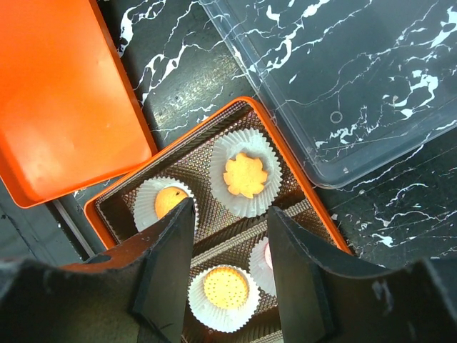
(1) If you stood beside the camera facing the same way as the lens, which side is the orange rectangular plastic lid on, left or right?
Solution: Left
(2) If a scanner read this picture from top to bottom, which of the white paper liner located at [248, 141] or the yellow-orange cookie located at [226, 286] would get scanned first?
Solution: The white paper liner
(3) If the robot was trying to centre the orange rectangular plastic lid, did its aim overshoot to the right?
Solution: Yes
(4) With y measured upward from the image's bottom edge, which of the orange rectangular plastic lid or the yellow-orange cookie comes first when sorting by y ascending?
Solution: The yellow-orange cookie
